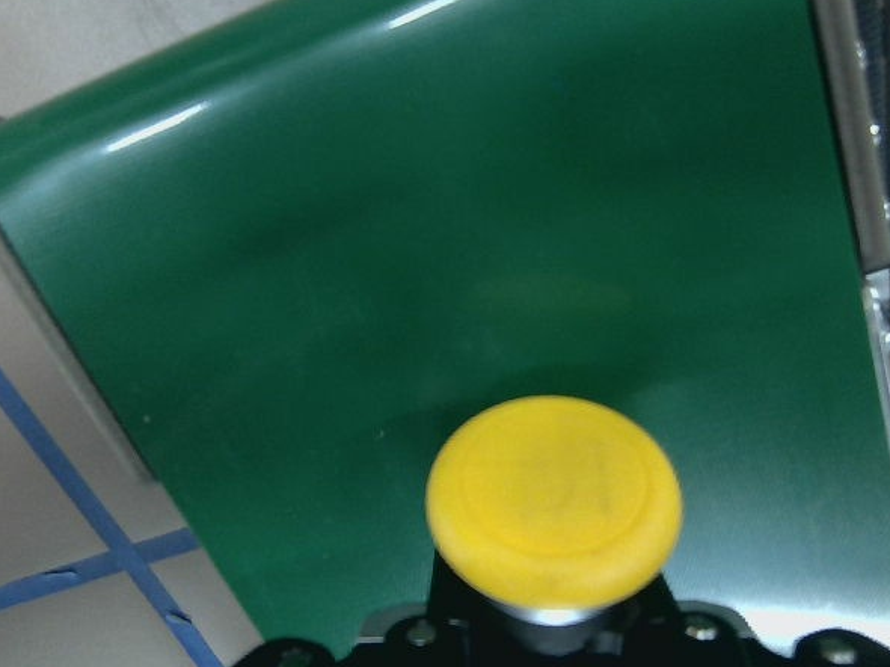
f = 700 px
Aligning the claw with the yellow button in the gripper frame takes 0.0 inches to the right and 1.2 inches up.
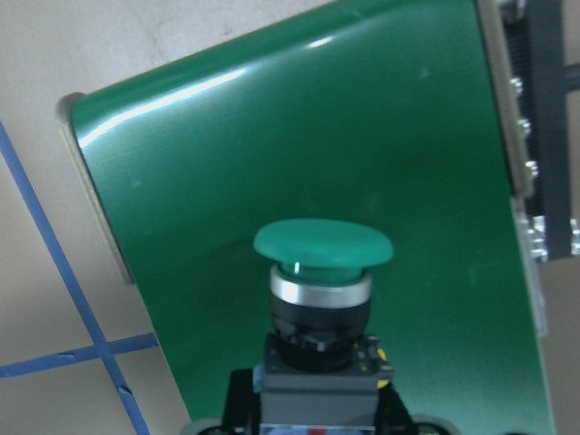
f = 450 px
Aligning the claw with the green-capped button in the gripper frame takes 0.1 inches to the right and 2.2 inches up.
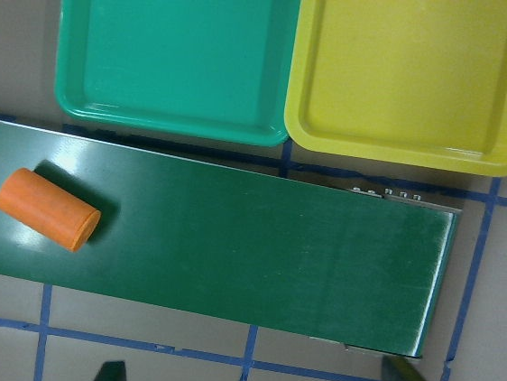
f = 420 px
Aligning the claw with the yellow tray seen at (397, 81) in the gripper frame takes 7.1 inches to the right and 7.0 inches up.
